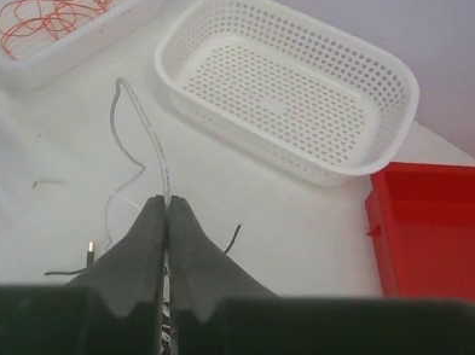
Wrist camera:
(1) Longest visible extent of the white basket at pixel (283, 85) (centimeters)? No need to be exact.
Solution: 36 cm.
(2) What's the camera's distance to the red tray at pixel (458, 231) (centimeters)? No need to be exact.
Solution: About 64 cm.
